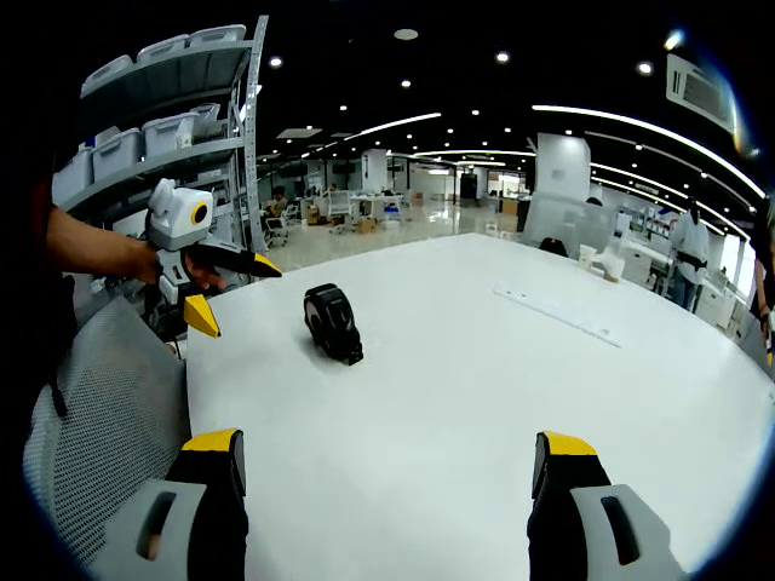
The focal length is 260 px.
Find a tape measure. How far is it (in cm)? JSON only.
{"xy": [334, 320], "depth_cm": 31.2}
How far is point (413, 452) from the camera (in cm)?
20.7
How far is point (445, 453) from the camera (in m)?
0.20
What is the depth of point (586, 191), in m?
3.73
